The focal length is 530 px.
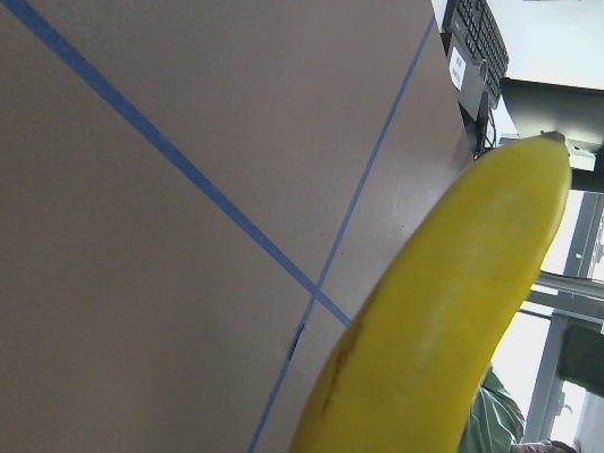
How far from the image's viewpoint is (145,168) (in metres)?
0.340

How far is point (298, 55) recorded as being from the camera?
452mm

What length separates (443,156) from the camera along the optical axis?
0.797 m

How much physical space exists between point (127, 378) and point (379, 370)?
27.6 centimetres

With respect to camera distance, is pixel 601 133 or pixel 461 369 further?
pixel 601 133

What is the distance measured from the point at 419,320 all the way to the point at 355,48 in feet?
1.461

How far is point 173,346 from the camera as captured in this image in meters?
0.390

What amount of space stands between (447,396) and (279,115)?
1.146ft

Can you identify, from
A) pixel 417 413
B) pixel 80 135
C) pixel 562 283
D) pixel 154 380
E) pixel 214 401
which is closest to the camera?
pixel 417 413

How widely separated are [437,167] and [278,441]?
1.492 ft

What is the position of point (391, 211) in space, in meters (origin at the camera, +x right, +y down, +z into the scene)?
(0.114, -0.019, 0.675)

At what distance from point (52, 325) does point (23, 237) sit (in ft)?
0.185

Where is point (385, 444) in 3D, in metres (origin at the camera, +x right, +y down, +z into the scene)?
(0.020, 0.052, 0.124)

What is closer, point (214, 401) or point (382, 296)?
point (382, 296)

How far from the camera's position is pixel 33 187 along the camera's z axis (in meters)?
0.280

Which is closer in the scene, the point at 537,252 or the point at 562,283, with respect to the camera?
the point at 537,252

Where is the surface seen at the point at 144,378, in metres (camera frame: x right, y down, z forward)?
(-0.111, 0.108, 0.372)

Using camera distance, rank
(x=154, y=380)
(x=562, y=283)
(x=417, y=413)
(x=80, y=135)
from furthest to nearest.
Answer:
(x=562, y=283)
(x=154, y=380)
(x=80, y=135)
(x=417, y=413)

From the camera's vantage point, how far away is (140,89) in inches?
12.79

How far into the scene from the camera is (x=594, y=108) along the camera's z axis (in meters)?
0.862

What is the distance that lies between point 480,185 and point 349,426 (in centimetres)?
7.6

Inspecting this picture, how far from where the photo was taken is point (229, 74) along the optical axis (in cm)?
38.7

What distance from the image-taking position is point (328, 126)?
1.684 ft
